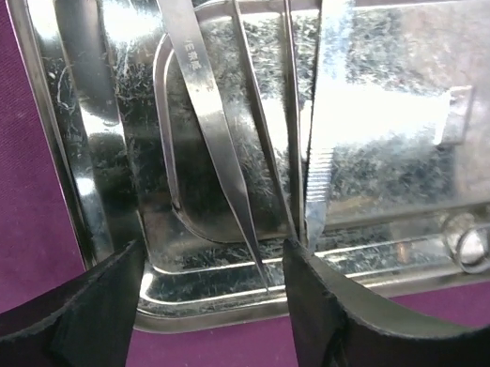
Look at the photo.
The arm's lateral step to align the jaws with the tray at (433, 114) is 0.089 m to the right.
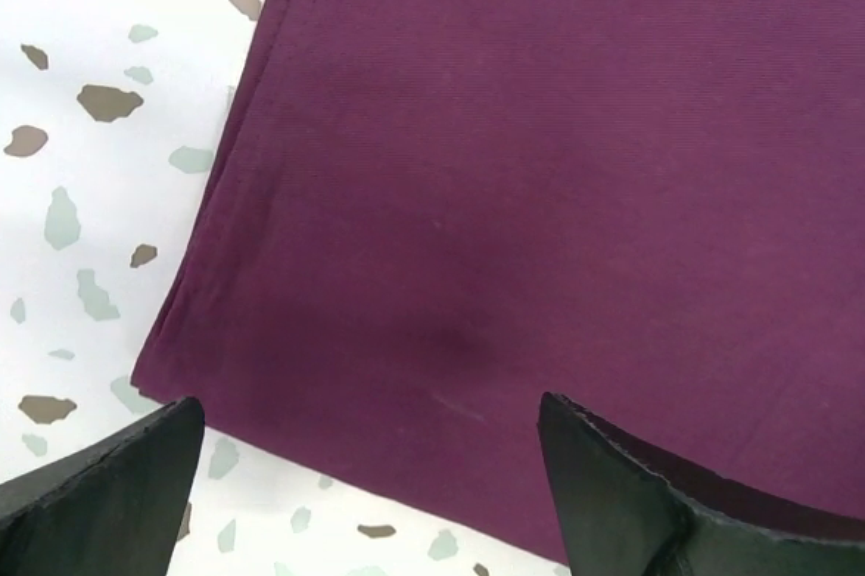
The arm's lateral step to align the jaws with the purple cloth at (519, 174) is 0.045 m to the right.
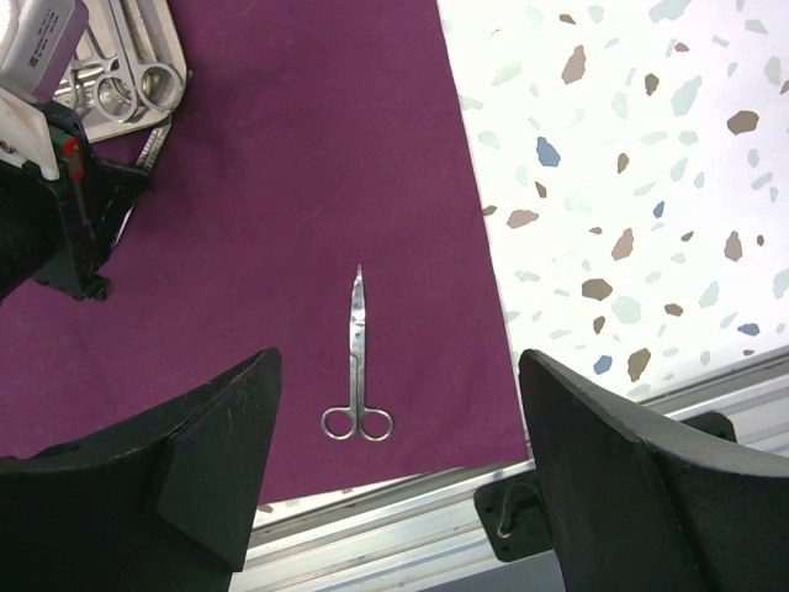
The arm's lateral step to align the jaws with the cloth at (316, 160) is 0.056 m to the left.
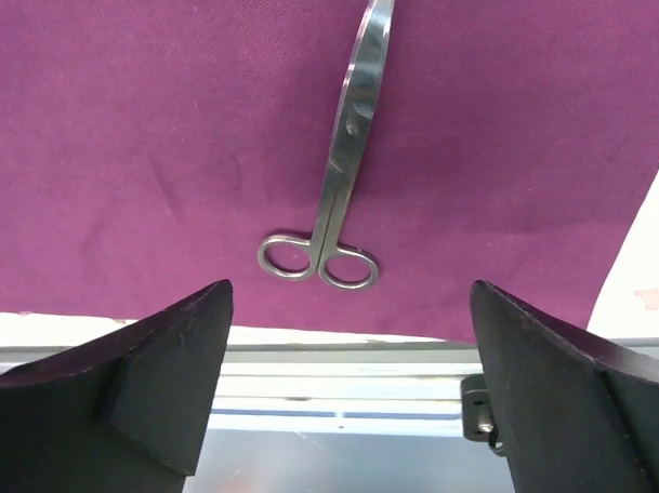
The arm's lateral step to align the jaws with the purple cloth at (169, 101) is 0.062 m to the left.
